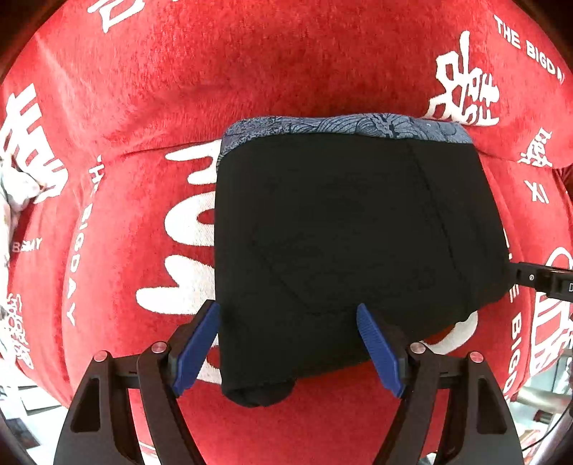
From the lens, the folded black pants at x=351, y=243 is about 5 inches away.
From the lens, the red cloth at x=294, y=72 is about 7 inches away.
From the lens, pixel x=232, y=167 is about 6 inches away.
